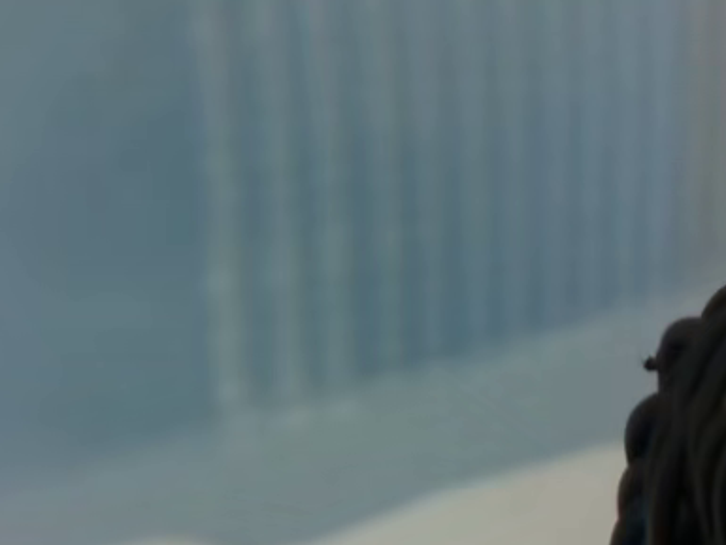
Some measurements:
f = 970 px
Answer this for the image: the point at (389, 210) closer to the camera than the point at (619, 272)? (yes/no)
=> Yes.
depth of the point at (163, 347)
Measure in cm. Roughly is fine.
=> About 13 cm.
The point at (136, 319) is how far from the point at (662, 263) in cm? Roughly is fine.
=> About 9 cm.
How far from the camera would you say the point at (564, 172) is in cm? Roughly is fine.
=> About 16 cm.
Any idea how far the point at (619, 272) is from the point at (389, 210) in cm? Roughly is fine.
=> About 5 cm.
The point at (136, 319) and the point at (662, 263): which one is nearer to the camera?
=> The point at (136, 319).
